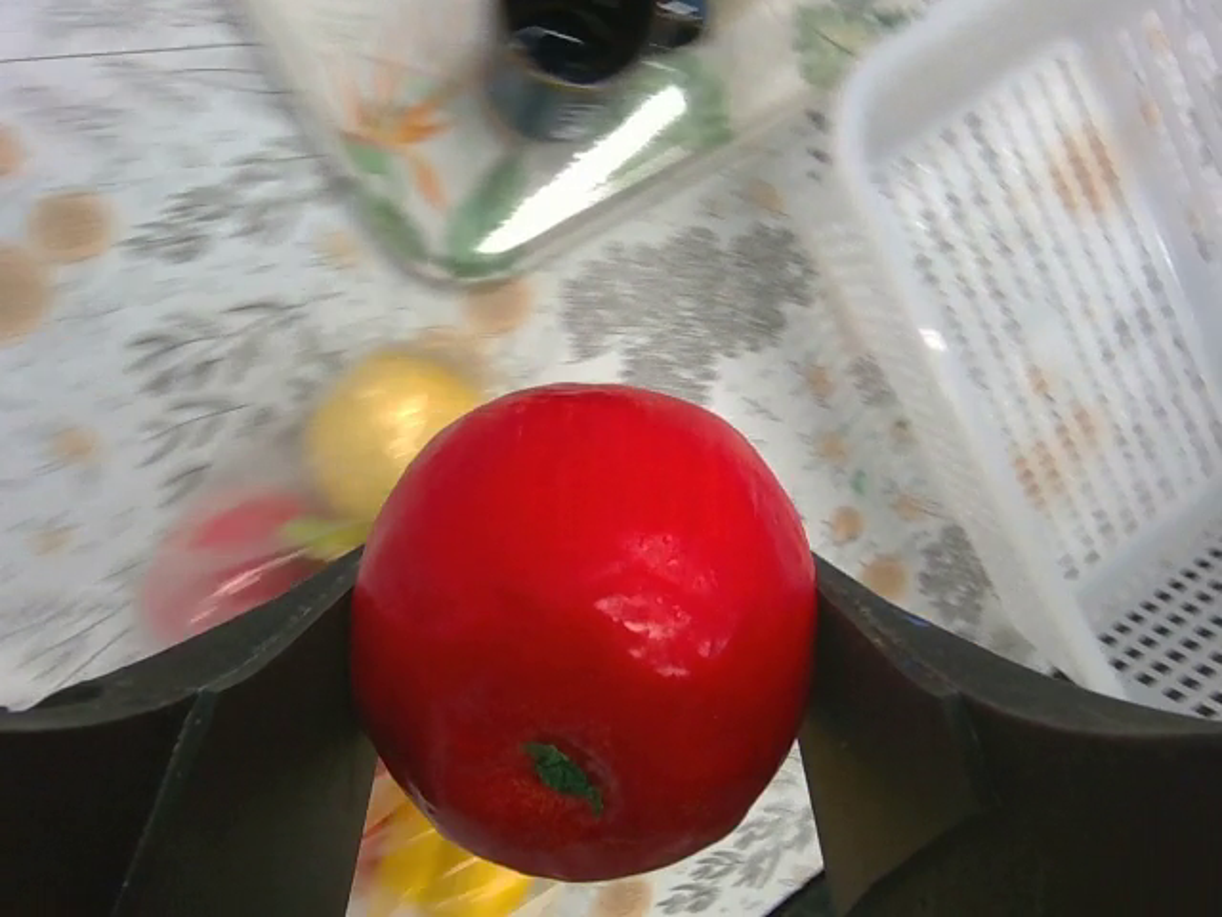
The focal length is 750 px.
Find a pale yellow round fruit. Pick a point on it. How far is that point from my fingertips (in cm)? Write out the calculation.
Where the fingertips would meet: pixel (589, 556), depth: about 14.9 cm
Pale yellow round fruit: pixel (396, 400), depth: about 27.3 cm
Forward = object depth - fingertip depth = 27.3 - 14.9 = 12.4 cm
Right of the fingertips: about -7.1 cm
Down from the fingertips: about -4.2 cm
Straight-line distance = sqrt(forward^2 + right^2 + down^2) = sqrt(12.4^2 + (-7.1)^2 + (-4.2)^2) = 14.9 cm
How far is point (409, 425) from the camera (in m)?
0.272
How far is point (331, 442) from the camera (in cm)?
27.6
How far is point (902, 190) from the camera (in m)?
0.386
